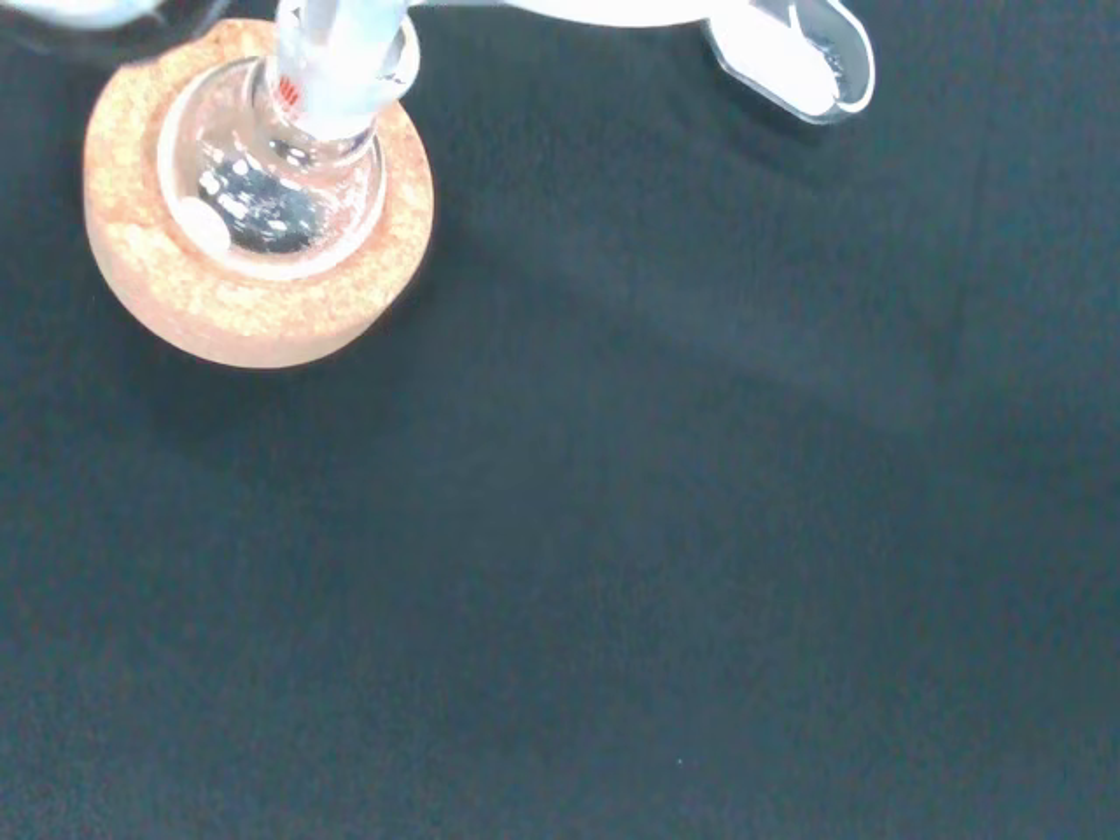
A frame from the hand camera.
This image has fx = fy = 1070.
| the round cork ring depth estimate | 24 cm |
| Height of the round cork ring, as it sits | 3 cm |
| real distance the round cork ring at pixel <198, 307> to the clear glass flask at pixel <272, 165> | 4 cm |
